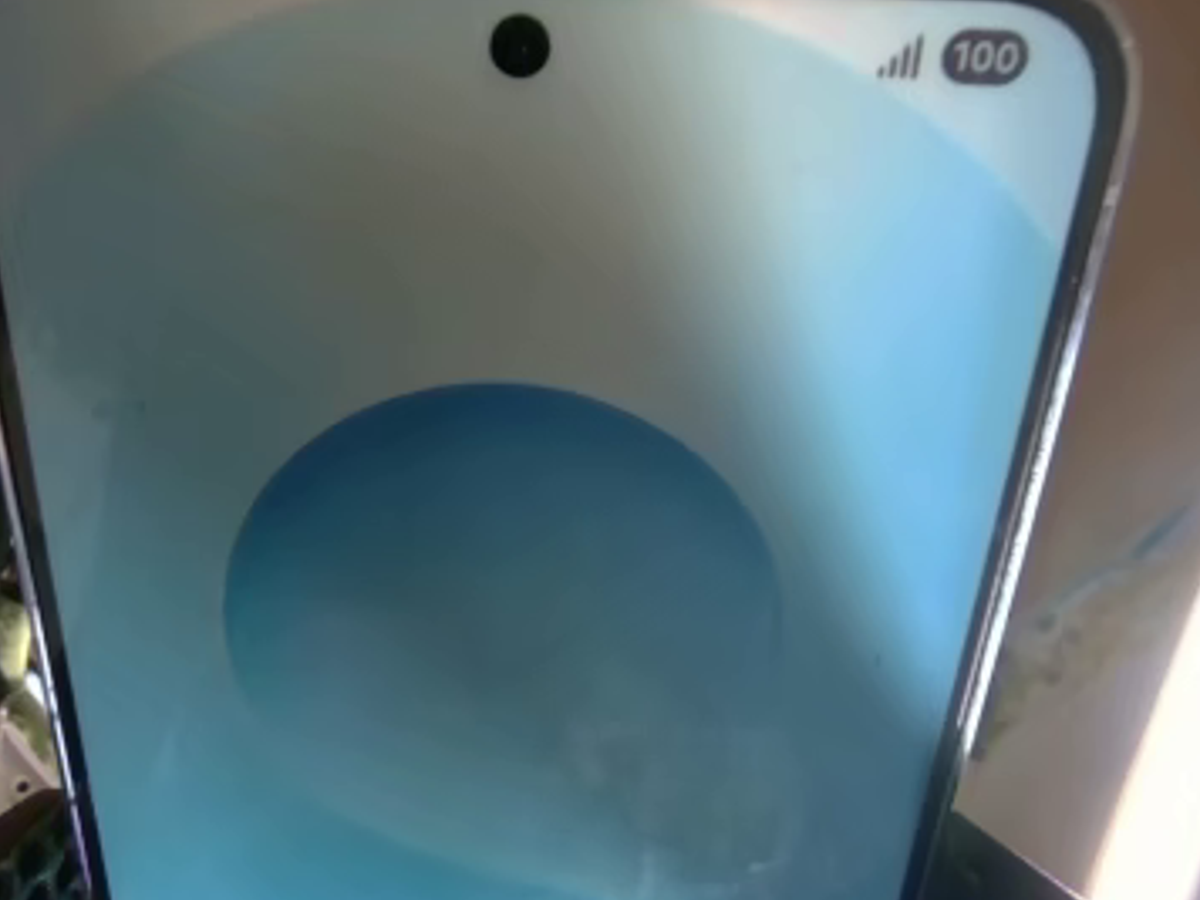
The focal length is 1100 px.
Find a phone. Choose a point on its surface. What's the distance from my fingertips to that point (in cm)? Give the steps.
Where the fingertips would meet: pixel (513, 855), depth ≈ 9.5 cm
Phone: pixel (534, 261), depth ≈ 7.0 cm
Forward = object depth - fingertip depth = 7.0 - 9.5 = -2.5 cm
Right of the fingertips ≈ 0.2 cm
Down from the fingertips ≈ -4.7 cm
Distance = √(forward² + right² + down²) = √((-2.5)² + 0.2² + (-4.7)²) = 5.3 cm
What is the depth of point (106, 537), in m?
0.079
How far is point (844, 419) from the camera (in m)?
0.074
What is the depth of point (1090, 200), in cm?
6.8
